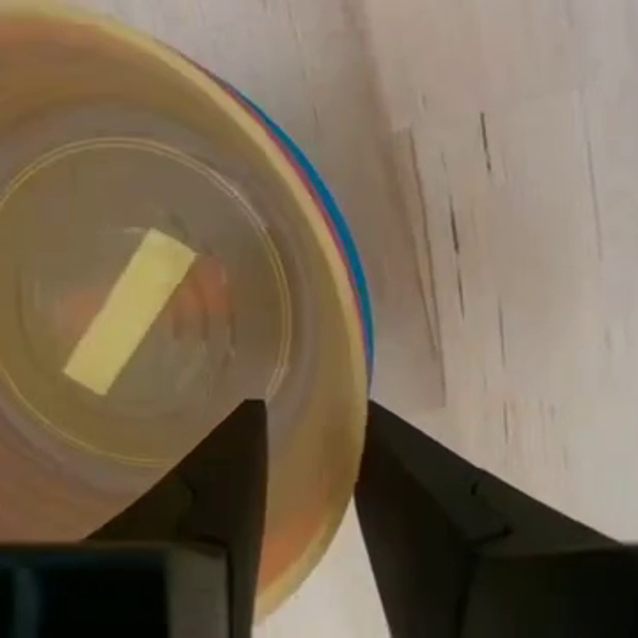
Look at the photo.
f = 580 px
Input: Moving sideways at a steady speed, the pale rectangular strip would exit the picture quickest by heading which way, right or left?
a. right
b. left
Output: b
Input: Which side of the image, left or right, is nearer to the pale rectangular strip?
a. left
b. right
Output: a
